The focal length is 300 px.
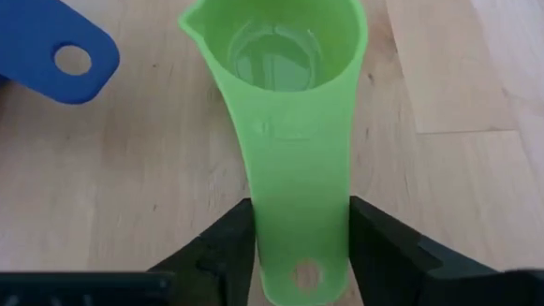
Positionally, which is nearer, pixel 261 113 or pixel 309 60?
pixel 261 113

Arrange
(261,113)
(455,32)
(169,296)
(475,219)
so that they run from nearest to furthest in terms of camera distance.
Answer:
(169,296) < (261,113) < (475,219) < (455,32)

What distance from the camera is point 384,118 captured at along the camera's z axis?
0.141 m

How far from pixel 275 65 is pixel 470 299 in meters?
0.113

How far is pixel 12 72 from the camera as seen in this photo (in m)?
0.092

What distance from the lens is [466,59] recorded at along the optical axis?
0.508 feet

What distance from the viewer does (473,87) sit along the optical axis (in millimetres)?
149

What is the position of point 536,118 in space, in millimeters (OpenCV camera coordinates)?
(124, -16, 144)

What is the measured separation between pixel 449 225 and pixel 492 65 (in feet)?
0.287

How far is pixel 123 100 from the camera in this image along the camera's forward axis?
0.139 metres

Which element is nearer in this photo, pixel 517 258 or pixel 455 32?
pixel 517 258

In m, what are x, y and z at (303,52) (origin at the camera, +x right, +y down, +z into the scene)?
(0.014, -0.045, 0.138)

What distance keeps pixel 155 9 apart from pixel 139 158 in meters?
0.083

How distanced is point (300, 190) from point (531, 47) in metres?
0.152

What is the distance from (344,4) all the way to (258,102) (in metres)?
0.056

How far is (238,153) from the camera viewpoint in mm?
133

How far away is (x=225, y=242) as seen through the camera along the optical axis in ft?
0.230

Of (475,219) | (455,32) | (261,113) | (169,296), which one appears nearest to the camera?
(169,296)

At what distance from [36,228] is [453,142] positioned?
0.180m

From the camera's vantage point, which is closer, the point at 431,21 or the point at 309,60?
the point at 309,60

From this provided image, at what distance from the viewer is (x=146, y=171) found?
12.8 cm

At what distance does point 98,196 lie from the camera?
0.406ft

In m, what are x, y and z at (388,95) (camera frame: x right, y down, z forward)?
(0.055, -0.027, 0.146)
